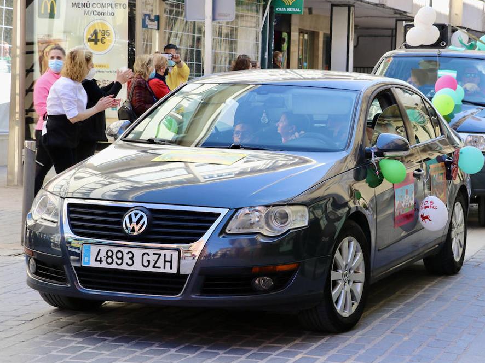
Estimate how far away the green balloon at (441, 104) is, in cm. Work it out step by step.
Opposite edges: (432, 103), (454, 103)
Actual span ≈ 23.0 cm
Span in pixels = 454 − 432 = 22 px
Focal length ≈ 1010 px
Distance = focal length × actual span / span in pixels = 1010 × 23.0 / 22 = 1055.9 cm
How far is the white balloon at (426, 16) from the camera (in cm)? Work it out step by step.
Opposite edges: (414, 15), (436, 15)
Actual span ≈ 29.9 cm
Span in pixels = 436 − 414 = 22 px
Distance = focal length × actual span / span in pixels = 1010 × 29.9 / 22 = 1372.7 cm
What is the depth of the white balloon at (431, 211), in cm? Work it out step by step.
Opposite edges: (433, 195), (433, 231)
Actual span ≈ 27.3 cm
Span in pixels = 231 − 195 = 36 px
Distance = focal length × actual span / span in pixels = 1010 × 27.3 / 36 = 765.9 cm
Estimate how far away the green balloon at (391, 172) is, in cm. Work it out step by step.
Opposite edges: (380, 171), (406, 171)
Actual span ≈ 18.2 cm
Span in pixels = 406 − 380 = 26 px
Distance = focal length × actual span / span in pixels = 1010 × 18.2 / 26 = 707.0 cm
